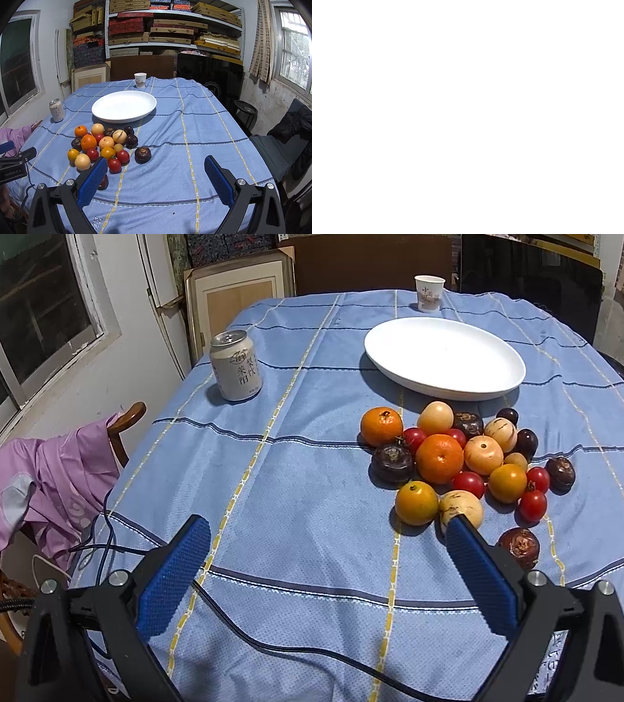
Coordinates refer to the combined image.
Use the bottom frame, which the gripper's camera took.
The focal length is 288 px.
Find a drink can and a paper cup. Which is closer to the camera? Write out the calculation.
Drink can: at (236, 364), depth ≈ 36.0 cm
Paper cup: at (428, 293), depth ≈ 57.1 cm
Compare the depths: 36.0 < 57.1
Closer: drink can
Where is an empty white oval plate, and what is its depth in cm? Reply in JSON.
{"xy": [444, 359], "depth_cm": 42.7}
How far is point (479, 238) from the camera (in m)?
1.001
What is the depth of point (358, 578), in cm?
20.4
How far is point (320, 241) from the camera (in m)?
1.219
